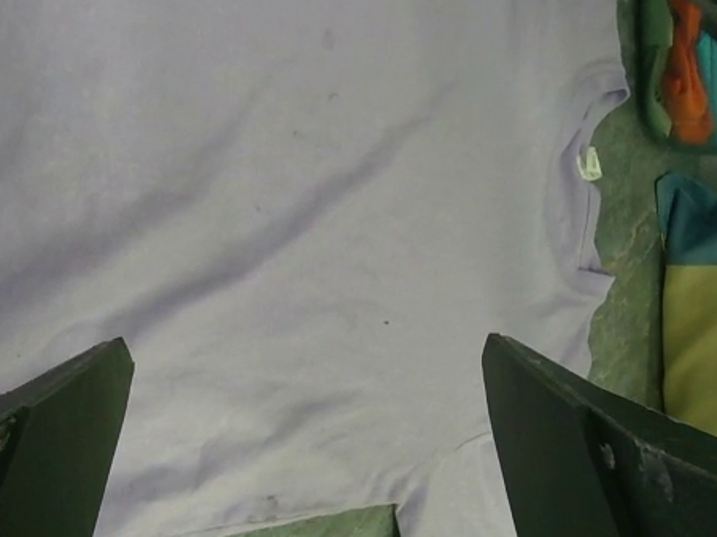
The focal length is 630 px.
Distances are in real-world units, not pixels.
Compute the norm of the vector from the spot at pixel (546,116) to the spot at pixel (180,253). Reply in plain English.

Measured point to point, the spot at pixel (546,116) and the spot at pixel (180,253) are 339 mm apart.

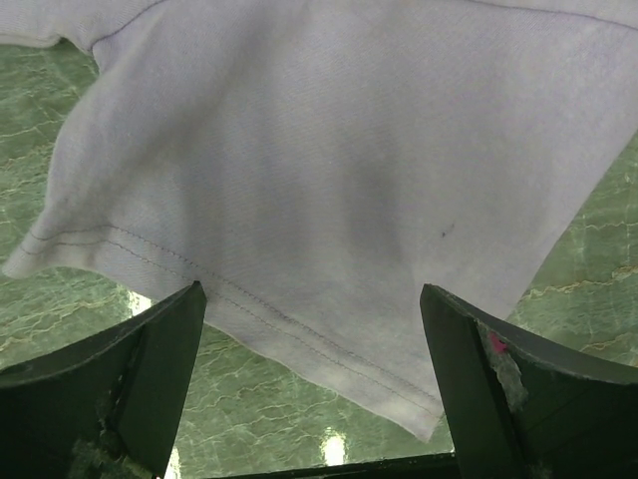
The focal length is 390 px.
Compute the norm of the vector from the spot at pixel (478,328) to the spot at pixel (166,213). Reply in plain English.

Measured point to point, the spot at pixel (478,328) and the spot at pixel (166,213) are 114 mm apart.

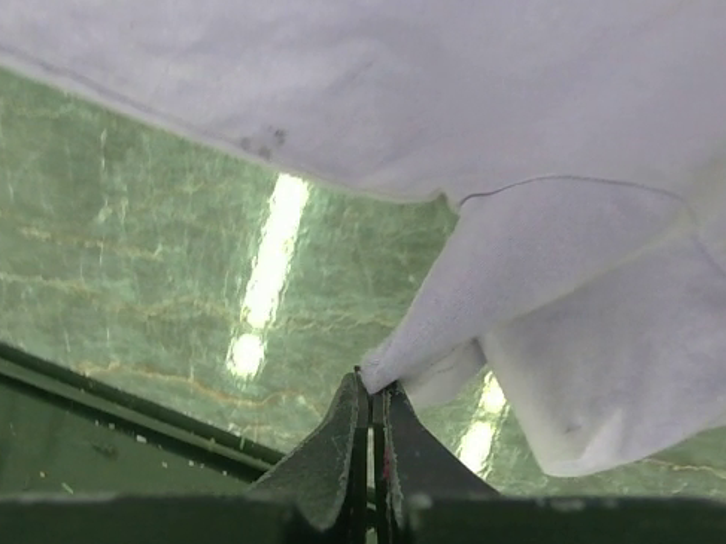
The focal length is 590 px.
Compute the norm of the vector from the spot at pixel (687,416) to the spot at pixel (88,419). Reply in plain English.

Measured point to point, the spot at pixel (687,416) and the spot at pixel (88,419) are 293 mm apart.

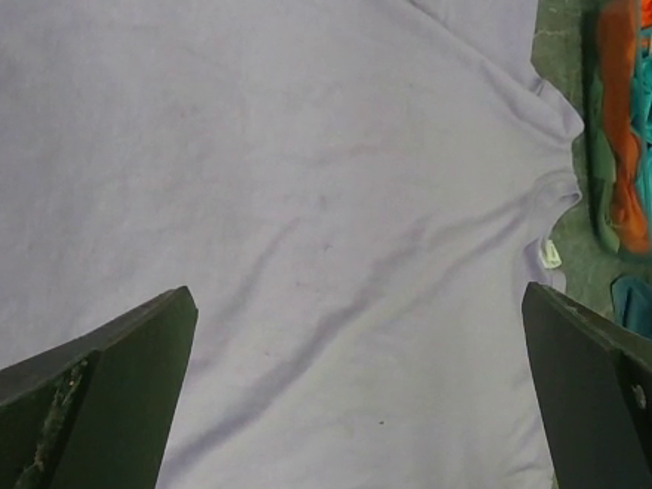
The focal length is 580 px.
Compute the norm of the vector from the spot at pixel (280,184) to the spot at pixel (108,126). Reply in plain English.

Measured point to point, the spot at pixel (280,184) and the spot at pixel (108,126) are 109 mm apart.

